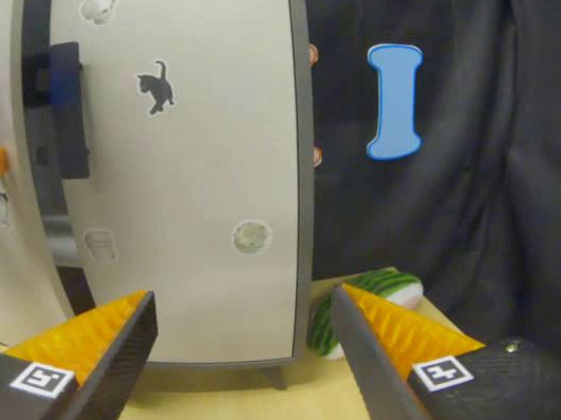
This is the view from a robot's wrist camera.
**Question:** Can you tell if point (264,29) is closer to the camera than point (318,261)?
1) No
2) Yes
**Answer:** 2

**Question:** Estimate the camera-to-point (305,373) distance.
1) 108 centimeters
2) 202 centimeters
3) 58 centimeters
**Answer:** 3

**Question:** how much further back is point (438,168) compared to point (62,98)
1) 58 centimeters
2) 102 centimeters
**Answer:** 1

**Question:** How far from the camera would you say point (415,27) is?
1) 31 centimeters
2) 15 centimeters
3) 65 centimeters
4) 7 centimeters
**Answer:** 3

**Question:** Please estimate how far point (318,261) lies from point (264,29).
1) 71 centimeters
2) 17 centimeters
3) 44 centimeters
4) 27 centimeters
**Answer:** 1

